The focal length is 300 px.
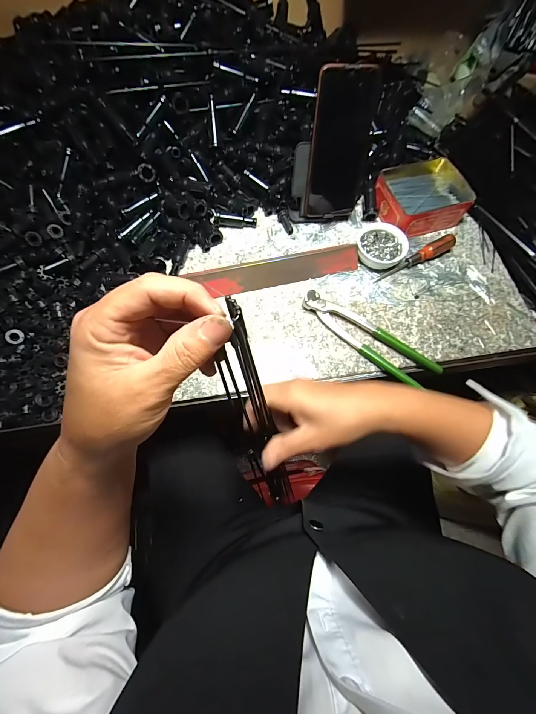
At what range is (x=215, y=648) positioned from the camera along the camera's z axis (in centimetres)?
20.7

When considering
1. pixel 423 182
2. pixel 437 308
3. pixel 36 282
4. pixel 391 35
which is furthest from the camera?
pixel 391 35

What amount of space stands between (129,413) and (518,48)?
2.669ft

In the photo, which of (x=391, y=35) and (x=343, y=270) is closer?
(x=343, y=270)

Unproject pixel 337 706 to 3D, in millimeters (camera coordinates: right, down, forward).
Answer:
(37, 186, 160)

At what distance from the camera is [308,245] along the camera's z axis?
48.0cm

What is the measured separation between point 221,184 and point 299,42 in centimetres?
24.8

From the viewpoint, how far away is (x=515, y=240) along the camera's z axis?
48.0 centimetres

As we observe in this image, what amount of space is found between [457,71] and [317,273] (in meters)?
0.534

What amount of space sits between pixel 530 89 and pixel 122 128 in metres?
0.673

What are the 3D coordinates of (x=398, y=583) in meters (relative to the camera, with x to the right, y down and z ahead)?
(0.093, 0.161, 0.215)

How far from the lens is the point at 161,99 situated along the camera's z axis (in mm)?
432

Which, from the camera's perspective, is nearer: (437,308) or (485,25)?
(437,308)

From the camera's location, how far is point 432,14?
21.45 inches

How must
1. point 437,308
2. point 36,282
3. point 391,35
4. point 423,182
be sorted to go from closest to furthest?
point 36,282 < point 437,308 < point 423,182 < point 391,35

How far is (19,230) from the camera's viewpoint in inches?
15.08

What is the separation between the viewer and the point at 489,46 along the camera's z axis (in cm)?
53.4

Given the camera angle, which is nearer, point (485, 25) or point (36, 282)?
point (36, 282)

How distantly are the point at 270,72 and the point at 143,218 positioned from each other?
28.5 cm

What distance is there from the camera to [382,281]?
457 millimetres

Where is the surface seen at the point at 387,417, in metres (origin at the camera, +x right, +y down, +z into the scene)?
(0.107, 0.054, 0.273)

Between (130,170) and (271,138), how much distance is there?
22.1cm

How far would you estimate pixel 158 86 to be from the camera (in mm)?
430
